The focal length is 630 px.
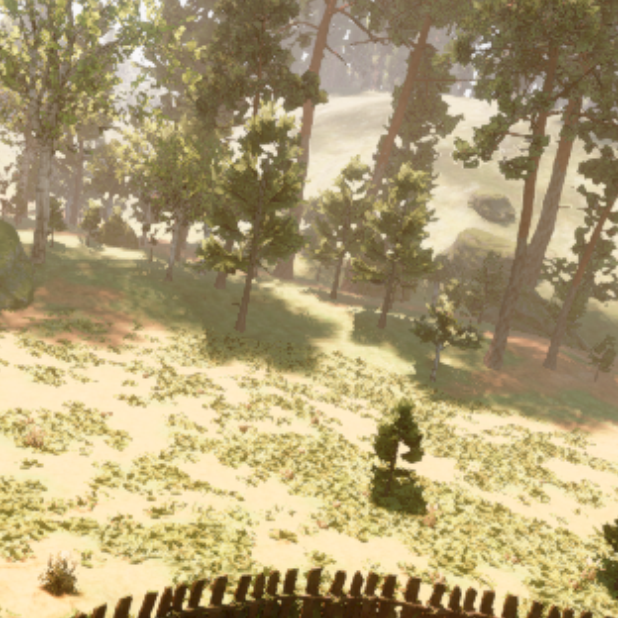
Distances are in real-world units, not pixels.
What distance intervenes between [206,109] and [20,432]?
2629 centimetres

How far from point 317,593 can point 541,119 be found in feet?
116

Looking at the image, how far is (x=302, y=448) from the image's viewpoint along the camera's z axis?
2523cm

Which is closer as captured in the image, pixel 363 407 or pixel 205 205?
pixel 363 407

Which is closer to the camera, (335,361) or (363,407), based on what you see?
(363,407)

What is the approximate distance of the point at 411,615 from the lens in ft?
50.6

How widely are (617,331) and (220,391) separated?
48.4 metres

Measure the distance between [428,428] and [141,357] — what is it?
50.2ft

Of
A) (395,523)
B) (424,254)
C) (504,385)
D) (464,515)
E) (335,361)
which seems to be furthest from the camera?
(424,254)

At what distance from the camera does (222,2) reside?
1604 inches

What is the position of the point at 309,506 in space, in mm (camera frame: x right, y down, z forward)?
(-29, 6395, 20737)

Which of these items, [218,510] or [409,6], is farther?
[409,6]

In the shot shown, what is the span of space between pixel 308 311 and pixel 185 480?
26.4 meters

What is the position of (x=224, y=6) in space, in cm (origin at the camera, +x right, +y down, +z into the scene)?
(-568, -2003, 4141)

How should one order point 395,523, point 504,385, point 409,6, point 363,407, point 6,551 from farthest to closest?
point 409,6
point 504,385
point 363,407
point 395,523
point 6,551

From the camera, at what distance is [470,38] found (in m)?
42.8

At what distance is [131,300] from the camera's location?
4060cm

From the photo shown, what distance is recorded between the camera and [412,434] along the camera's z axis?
2234cm

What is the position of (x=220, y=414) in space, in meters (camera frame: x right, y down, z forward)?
(-3.89, 4.59, 27.37)

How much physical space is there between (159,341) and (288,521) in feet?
64.4

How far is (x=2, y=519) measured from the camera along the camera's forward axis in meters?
15.6

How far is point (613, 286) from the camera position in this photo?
199ft

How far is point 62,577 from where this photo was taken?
1264cm
